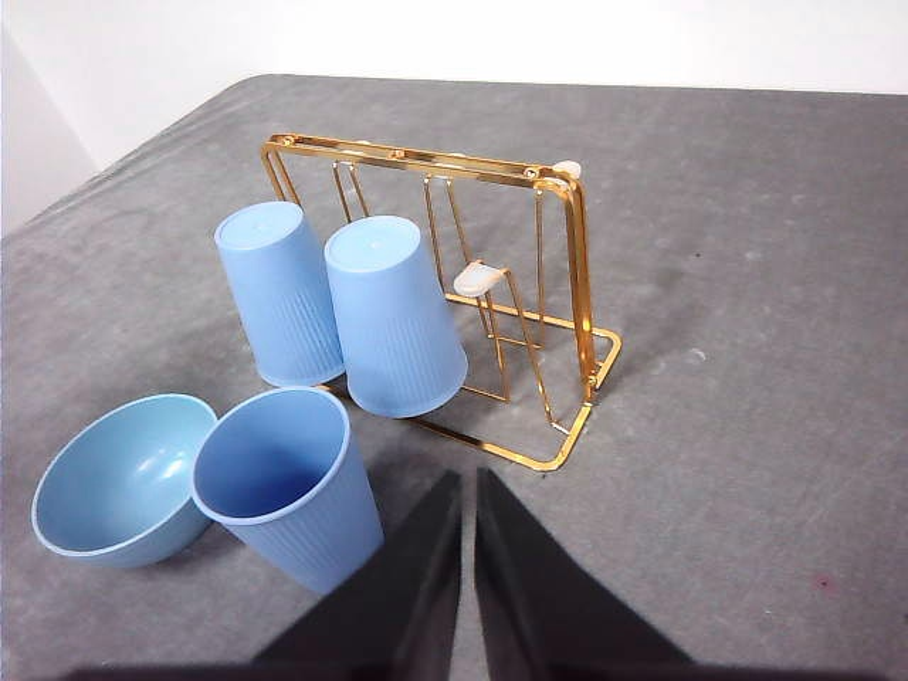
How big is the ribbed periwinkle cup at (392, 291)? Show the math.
Physical span ≈ 12.6 cm
Edges: (379, 216), (414, 415)
Span in pixels = sqrt((414 - 379)^2 + (415 - 216)^2) = 202 px
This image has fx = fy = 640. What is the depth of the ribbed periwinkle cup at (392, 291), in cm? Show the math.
Distance = focal length * physical span / span in pixels = 640 * 12.6 / 202 = 39.9 cm
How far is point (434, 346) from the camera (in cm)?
39.0
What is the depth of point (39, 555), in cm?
43.9
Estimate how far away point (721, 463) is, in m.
0.38
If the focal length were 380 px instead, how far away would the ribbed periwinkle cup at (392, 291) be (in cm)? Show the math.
Distance = focal length * physical span / span in pixels = 380 * 12.6 / 202 = 23.7 cm
